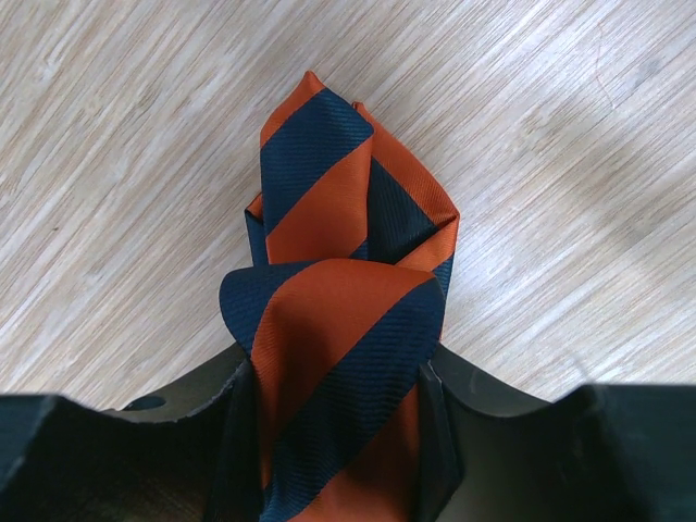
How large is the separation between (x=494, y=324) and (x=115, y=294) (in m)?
0.138

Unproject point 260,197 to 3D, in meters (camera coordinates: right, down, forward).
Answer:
(-0.029, -0.022, 0.140)

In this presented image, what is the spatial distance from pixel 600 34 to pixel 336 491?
14.5 centimetres

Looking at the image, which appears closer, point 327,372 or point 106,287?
point 327,372

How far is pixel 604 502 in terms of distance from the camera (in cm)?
3.4

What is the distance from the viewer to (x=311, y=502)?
0.106m

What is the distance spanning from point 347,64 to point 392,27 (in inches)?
0.65

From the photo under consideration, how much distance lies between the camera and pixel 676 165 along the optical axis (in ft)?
0.433

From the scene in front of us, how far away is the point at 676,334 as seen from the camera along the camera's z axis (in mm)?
150

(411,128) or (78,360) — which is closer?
(411,128)

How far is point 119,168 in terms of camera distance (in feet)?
0.462

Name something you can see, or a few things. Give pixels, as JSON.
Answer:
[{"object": "rolled orange-and-black tie", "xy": [343, 272]}]

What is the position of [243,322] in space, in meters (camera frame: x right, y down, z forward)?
(-0.026, 0.014, 0.103)

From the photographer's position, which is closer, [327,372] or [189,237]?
[327,372]

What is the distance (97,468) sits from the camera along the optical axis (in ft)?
0.120

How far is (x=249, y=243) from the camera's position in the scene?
5.64 inches

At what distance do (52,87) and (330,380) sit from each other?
12.6cm

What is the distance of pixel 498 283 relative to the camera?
14.7 centimetres
